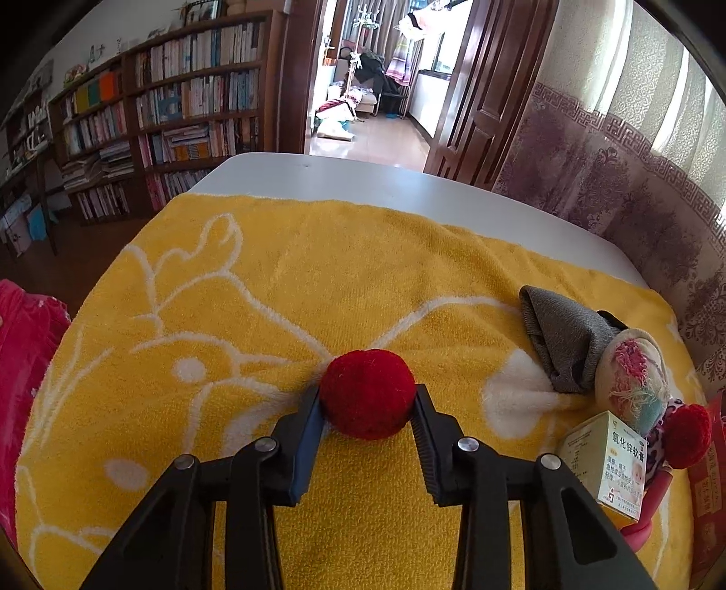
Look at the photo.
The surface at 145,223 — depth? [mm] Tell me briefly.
Depth: 1218 millimeters.
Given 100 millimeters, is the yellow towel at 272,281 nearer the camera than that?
No
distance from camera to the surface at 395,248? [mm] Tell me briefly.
The camera is 216 millimeters from the surface at 395,248.
